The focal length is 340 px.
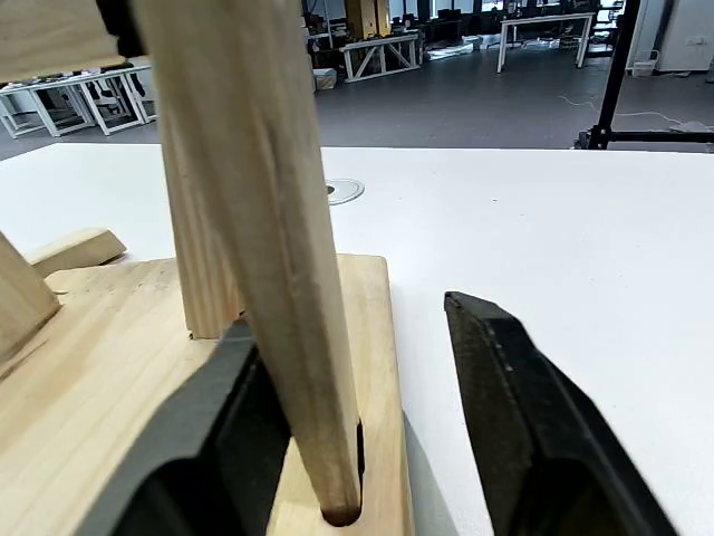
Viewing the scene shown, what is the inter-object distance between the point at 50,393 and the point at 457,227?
0.801 ft

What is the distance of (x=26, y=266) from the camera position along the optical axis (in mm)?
169

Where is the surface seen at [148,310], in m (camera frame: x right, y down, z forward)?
(-0.121, 0.014, 0.185)

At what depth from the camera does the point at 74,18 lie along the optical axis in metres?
0.090

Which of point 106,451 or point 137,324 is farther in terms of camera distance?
point 137,324

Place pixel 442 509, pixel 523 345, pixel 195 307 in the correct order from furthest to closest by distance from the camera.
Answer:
pixel 195 307 → pixel 442 509 → pixel 523 345

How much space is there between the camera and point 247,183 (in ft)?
0.210

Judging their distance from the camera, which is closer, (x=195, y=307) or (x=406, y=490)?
(x=406, y=490)

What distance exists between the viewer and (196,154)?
2.48 inches

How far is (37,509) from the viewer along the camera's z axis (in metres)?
0.108

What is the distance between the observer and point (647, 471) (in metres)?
0.116

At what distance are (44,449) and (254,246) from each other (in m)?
0.147

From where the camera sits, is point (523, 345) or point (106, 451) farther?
point (106, 451)

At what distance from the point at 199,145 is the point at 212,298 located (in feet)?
0.320

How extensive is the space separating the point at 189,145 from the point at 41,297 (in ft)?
0.580

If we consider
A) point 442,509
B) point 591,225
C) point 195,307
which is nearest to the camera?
point 442,509

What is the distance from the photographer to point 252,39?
2.24 inches

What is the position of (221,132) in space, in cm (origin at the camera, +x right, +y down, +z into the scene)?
(-2.6, -2.7, 6.0)

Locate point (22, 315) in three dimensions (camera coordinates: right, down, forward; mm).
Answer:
(-170, 15, 164)

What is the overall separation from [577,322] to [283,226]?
157 mm

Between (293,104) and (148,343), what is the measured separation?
0.521ft

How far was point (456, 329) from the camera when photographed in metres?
0.081

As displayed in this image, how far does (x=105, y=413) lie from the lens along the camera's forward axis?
144mm
